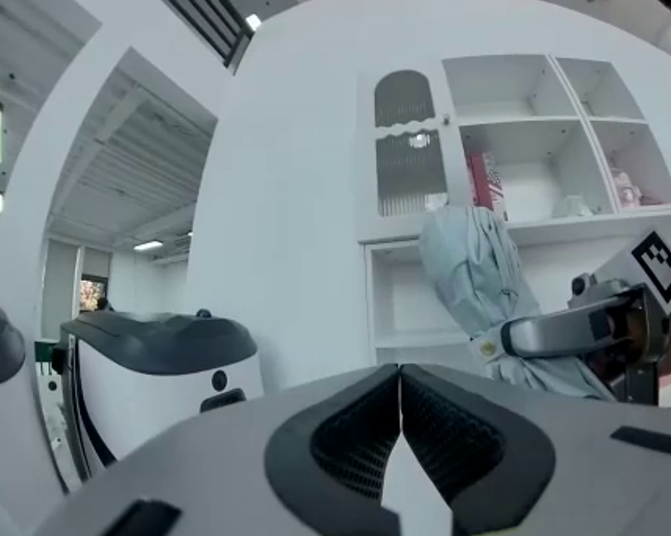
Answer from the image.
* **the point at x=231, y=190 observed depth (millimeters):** 1256
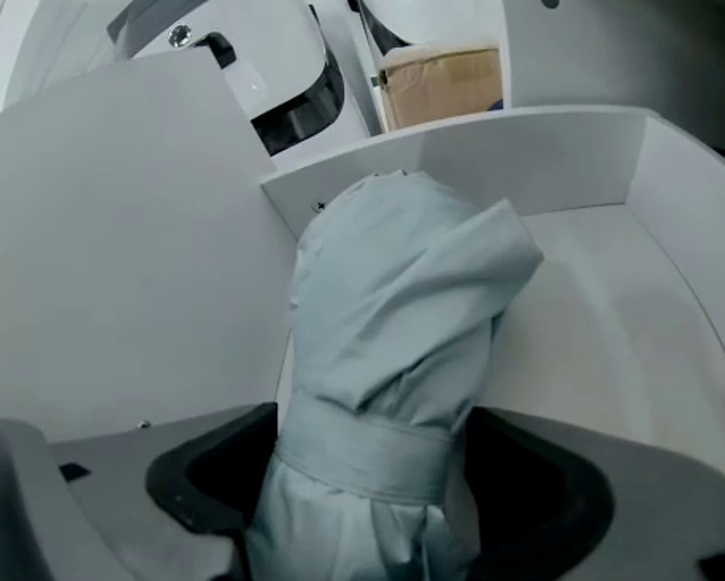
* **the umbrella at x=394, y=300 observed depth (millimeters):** 61
